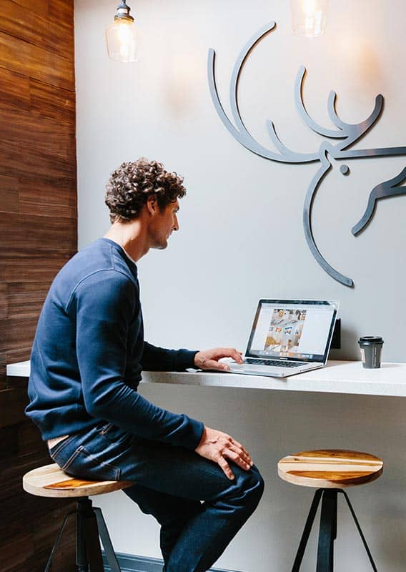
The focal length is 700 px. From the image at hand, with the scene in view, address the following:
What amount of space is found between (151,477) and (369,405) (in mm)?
882

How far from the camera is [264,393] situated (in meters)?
2.56

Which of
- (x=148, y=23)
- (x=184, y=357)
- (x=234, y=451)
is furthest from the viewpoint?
(x=148, y=23)

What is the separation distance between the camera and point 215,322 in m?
2.63

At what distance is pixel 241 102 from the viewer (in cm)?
255

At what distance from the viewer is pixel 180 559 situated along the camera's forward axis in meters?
1.94

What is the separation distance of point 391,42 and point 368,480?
1.41 meters

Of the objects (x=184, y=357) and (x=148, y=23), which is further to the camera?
(x=148, y=23)

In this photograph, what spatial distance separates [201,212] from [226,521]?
1.18 m

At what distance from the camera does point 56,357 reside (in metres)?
1.88

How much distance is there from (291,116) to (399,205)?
0.50 meters

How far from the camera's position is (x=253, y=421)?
258 cm

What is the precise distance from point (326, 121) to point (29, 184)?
3.60 feet

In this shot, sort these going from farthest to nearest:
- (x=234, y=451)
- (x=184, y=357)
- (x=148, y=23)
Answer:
(x=148, y=23)
(x=184, y=357)
(x=234, y=451)

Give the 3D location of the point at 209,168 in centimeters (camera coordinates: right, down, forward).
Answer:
(2, -44, 262)

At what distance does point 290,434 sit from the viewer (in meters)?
2.52

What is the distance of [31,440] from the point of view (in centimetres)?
260

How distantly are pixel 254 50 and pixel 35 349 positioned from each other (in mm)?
1347

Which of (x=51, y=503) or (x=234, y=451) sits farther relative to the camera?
(x=51, y=503)

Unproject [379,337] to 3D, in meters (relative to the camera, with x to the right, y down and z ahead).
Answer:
(0.59, 0.17, 2.33)

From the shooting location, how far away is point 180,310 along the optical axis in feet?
8.82

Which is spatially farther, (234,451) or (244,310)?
(244,310)

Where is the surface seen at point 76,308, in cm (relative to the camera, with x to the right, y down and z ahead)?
(-33, 6, 181)
